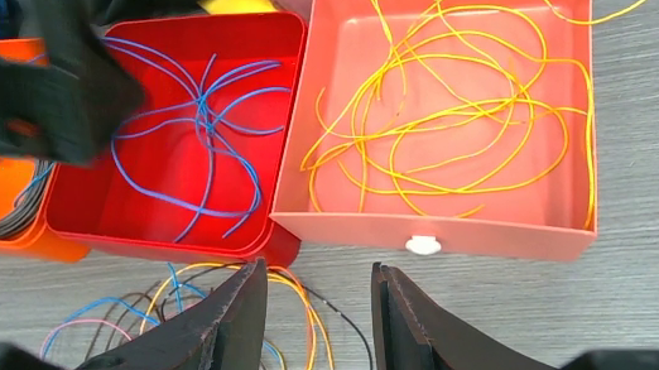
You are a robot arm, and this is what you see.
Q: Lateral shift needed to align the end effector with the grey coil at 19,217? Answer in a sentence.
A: The sideways correction needed to align the end effector with the grey coil at 19,217 is 0.267 metres to the left.
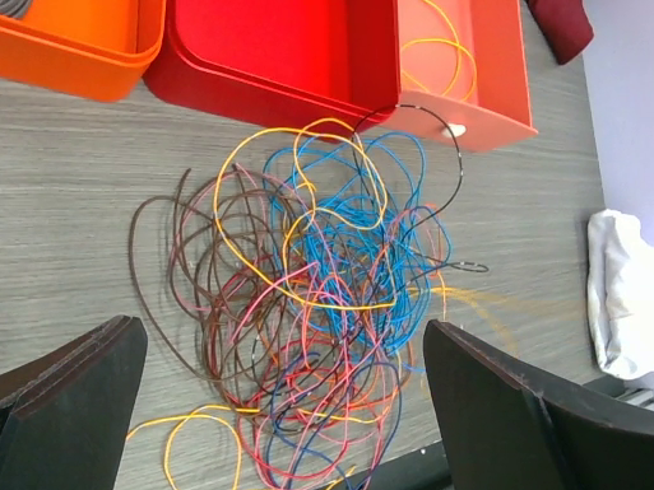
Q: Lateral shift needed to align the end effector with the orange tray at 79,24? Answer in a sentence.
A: The sideways correction needed to align the end effector with the orange tray at 79,24 is 0.130 metres to the left.
